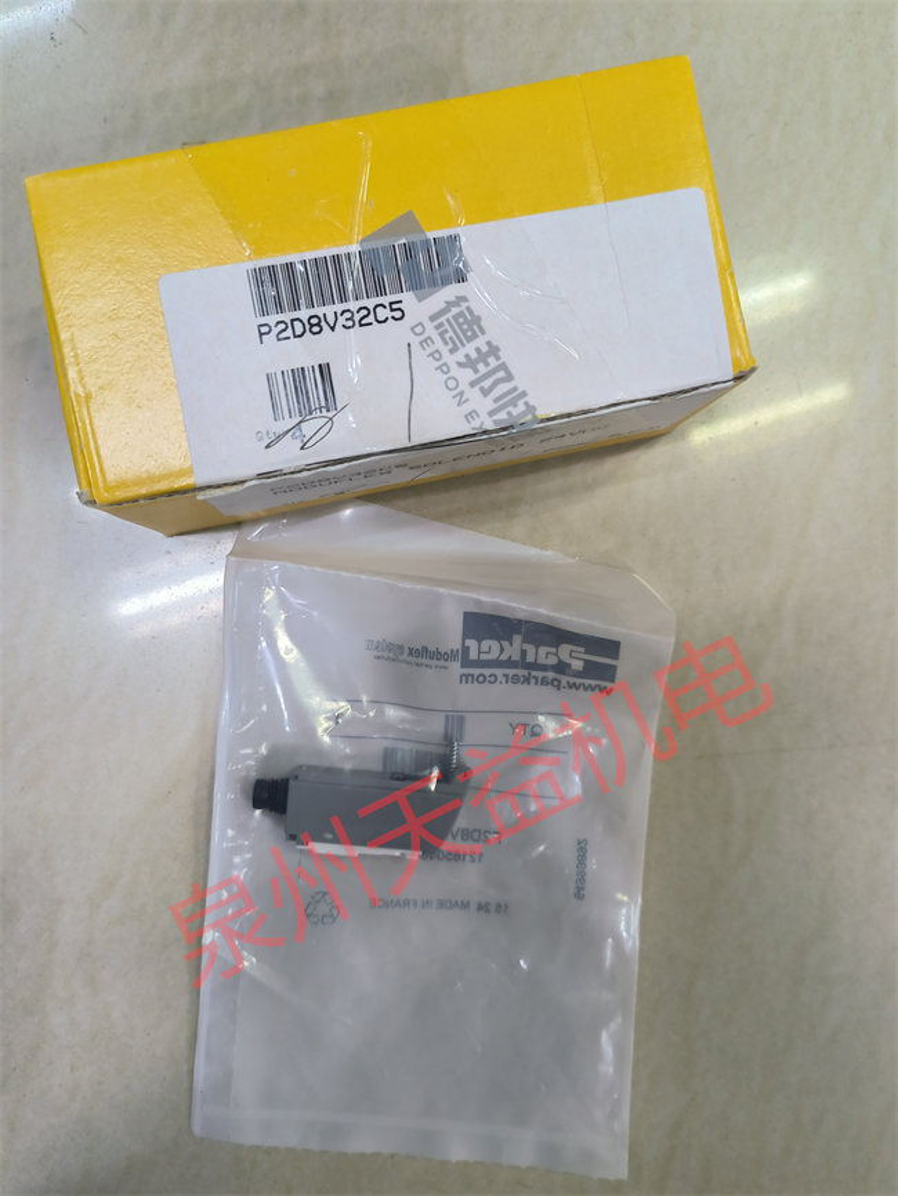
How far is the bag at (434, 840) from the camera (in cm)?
21.0
